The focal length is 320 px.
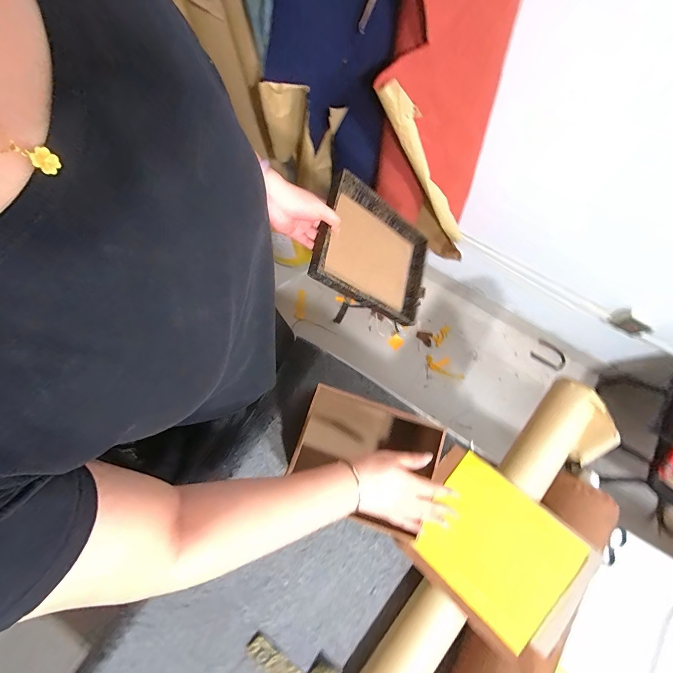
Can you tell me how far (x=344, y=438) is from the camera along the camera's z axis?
2.485ft

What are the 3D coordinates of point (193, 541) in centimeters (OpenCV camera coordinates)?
(-13.6, 19.4, 30.8)

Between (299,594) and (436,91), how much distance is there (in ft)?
3.52

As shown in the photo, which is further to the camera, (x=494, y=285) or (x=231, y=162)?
(x=494, y=285)

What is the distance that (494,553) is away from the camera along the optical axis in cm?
63.6

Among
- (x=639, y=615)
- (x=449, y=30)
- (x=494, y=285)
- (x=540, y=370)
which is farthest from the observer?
(x=540, y=370)

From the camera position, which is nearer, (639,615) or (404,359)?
(639,615)

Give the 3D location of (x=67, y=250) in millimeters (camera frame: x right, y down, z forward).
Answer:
(-142, -45, 171)

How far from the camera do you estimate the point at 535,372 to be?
149.8 centimetres

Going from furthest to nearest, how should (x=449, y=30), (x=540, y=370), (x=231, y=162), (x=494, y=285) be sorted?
(x=540, y=370)
(x=494, y=285)
(x=449, y=30)
(x=231, y=162)

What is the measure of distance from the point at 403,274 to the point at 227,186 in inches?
18.89

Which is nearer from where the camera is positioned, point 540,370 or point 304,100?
point 304,100

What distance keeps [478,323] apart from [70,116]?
1.66 meters

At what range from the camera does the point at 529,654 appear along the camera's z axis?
0.57 m

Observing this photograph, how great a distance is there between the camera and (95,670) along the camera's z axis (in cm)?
65.4

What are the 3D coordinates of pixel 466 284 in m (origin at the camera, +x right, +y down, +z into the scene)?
(0.610, -0.242, 1.518)

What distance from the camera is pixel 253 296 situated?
1.165 feet

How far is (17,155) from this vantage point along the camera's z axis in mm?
152

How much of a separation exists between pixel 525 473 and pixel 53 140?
2.709 ft

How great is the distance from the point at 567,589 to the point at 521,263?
3.273ft

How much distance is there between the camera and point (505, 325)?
5.180ft

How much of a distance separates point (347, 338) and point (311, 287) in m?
0.30

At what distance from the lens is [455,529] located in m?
0.67
